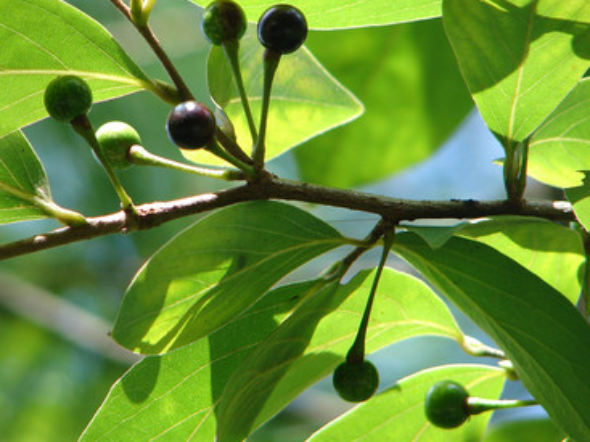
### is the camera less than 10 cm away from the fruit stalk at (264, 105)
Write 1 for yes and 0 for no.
0

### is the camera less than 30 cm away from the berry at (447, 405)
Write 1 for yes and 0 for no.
1

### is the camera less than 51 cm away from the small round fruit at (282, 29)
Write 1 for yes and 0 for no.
1

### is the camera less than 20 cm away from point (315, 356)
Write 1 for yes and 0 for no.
0

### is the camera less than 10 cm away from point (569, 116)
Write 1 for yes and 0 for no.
0

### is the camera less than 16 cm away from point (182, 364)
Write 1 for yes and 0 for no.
0

